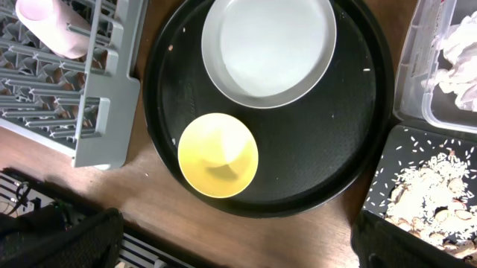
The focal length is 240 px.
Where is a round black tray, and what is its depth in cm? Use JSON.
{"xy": [318, 135], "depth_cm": 34.7}
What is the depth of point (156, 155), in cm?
42.9
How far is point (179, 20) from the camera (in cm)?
38.5
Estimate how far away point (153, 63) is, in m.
0.396
